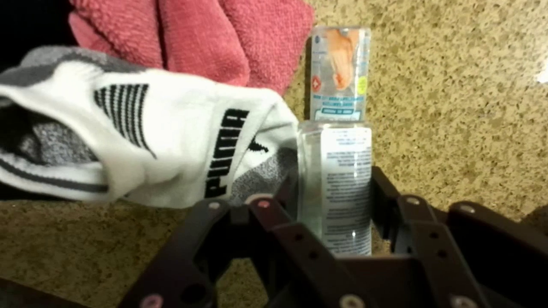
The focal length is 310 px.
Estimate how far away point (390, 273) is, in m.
0.090
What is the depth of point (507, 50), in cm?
22.1
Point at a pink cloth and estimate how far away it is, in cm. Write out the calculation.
Position in the image: (231, 41)
Edge pixels: (84, 47), (302, 47)
Size in pixels = 302 - 84 = 218 px
Actual size ≈ 11.3 cm
Depth = focal length · actual size / size in pixels = 310 · 11.3 / 218 = 16.1 cm
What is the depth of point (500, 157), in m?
0.245
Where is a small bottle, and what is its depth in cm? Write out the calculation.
Position in the image: (334, 142)
Edge pixels: (299, 188), (370, 188)
Size in pixels = 370 - 299 = 71 px
Actual size ≈ 3.4 cm
Depth = focal length · actual size / size in pixels = 310 · 3.4 / 71 = 14.8 cm
